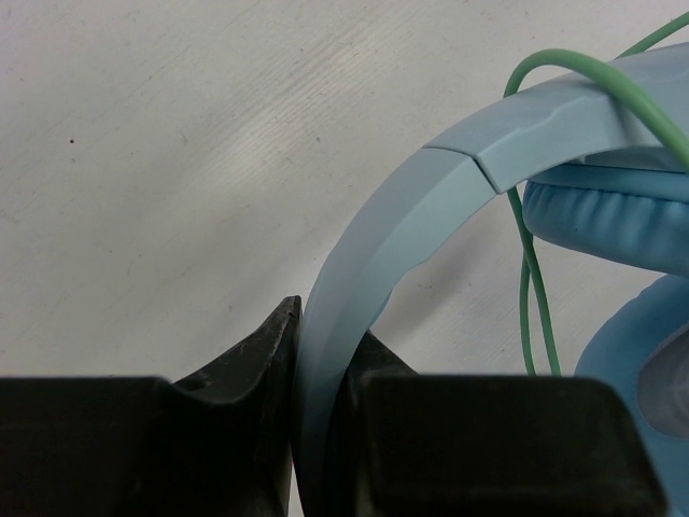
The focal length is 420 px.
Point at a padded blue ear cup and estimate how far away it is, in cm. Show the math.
Location: (626, 215)
Endpoints: (604, 258), (611, 167)
Apparent size = sqrt((611 - 604)^2 + (258 - 167)^2) = 91 px
True size: about 2.1 cm
Depth = focal length * true size / apparent size = 420 * 2.1 / 91 = 9.7 cm
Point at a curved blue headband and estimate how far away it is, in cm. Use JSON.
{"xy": [561, 121], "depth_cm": 7.8}
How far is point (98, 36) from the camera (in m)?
0.257
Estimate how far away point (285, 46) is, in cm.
27.7
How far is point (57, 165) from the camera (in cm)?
26.5
